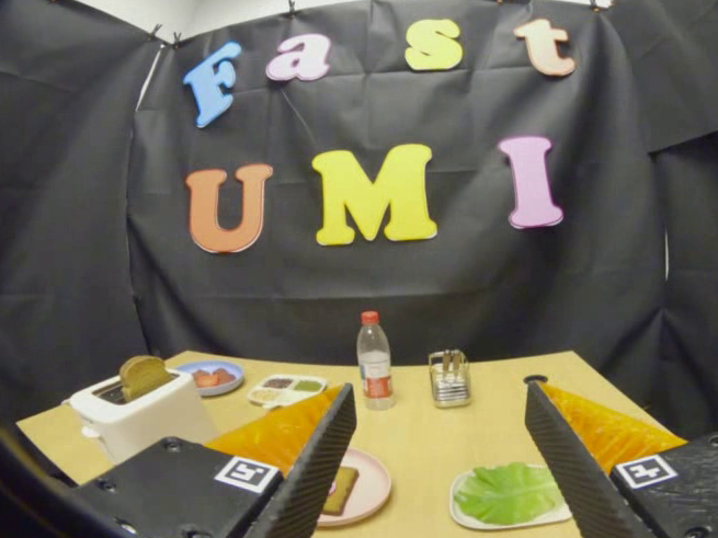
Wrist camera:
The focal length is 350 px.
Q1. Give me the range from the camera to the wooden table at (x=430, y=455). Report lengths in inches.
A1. 19.1 in.

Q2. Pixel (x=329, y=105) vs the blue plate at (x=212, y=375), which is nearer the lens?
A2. The blue plate at (x=212, y=375).

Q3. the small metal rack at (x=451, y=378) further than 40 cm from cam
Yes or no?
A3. Yes.

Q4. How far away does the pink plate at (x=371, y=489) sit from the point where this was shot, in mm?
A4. 395 mm.

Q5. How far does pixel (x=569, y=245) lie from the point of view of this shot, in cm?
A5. 91.3 cm.

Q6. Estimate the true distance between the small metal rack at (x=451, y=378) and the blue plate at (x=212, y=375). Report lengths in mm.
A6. 602 mm.

